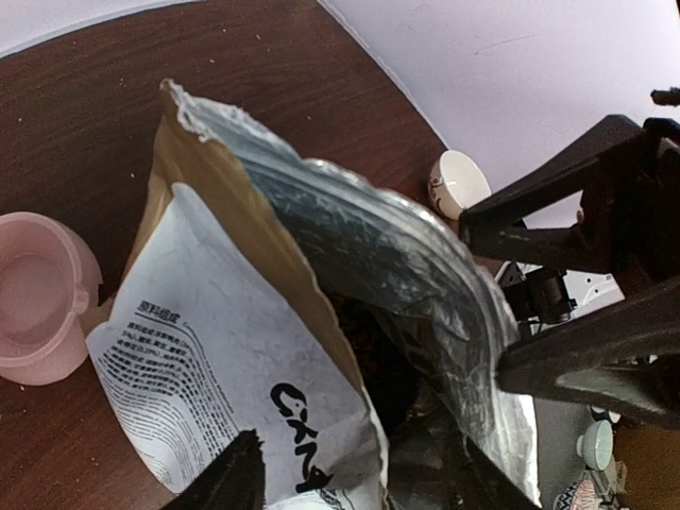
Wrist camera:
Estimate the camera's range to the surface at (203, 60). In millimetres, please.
approximately 434 millimetres
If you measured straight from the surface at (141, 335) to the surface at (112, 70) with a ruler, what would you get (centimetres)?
approximately 43.3 centimetres
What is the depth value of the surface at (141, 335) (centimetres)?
approximately 12.9 centimetres
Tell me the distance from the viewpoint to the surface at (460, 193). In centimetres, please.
approximately 58.5 centimetres
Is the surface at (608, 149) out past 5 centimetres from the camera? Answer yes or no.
yes
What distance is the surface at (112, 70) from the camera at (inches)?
approximately 14.0 inches
